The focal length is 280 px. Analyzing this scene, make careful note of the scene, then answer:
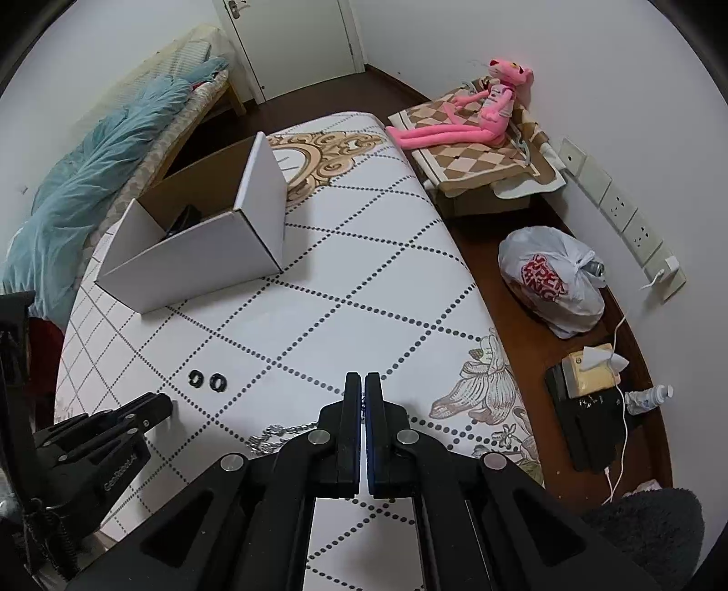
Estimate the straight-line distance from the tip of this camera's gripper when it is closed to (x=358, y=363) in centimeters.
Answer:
4.1

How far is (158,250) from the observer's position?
0.164m

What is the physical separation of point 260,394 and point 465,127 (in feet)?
2.613

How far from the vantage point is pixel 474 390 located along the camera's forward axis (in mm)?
148

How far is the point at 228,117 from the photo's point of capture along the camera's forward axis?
173.7 centimetres

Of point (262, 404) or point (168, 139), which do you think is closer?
point (262, 404)

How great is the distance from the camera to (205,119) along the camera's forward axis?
66.89 inches

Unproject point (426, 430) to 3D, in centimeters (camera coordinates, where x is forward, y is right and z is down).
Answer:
(14.4, 3.6, 6.8)

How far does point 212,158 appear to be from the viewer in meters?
0.218

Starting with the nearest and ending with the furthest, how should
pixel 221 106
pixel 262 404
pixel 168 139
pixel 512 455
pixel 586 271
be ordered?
pixel 512 455 → pixel 262 404 → pixel 586 271 → pixel 168 139 → pixel 221 106

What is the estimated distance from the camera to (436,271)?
189mm

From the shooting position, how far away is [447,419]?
14.4 cm

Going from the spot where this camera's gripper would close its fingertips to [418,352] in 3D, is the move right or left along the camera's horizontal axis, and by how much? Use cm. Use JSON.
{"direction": "right", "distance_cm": 3.3}

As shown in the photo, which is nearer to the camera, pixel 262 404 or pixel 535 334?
pixel 262 404

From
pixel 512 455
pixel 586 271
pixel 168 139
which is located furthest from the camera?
pixel 168 139

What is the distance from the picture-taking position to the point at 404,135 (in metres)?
0.649

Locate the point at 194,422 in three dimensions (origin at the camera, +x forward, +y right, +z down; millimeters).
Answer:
(168, -123, 83)

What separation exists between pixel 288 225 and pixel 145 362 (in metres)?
0.189

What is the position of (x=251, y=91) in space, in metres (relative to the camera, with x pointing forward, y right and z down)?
(1.625, -0.891, -1.752)

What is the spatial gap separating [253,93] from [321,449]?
99.66 inches

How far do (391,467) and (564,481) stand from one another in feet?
2.104

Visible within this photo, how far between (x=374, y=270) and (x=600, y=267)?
0.555 metres

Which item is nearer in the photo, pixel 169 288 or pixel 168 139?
pixel 169 288

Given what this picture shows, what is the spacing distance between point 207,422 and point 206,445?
1.7 centimetres

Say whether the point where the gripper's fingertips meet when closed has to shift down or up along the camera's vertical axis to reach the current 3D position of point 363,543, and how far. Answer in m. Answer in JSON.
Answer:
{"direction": "down", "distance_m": 0.095}

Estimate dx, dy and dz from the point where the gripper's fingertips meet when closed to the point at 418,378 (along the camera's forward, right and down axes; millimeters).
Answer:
(29, 32, 4)

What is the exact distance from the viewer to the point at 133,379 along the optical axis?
19.6 cm
